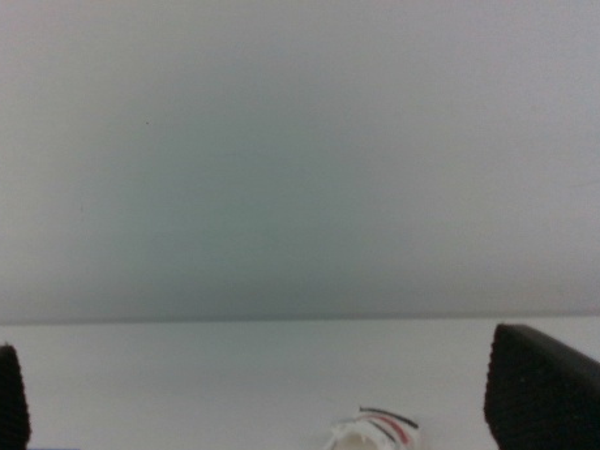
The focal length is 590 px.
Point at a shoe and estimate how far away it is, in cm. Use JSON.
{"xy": [376, 442], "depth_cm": 37.1}
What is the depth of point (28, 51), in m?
0.601
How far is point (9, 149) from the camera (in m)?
0.641
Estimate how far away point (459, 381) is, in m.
0.501
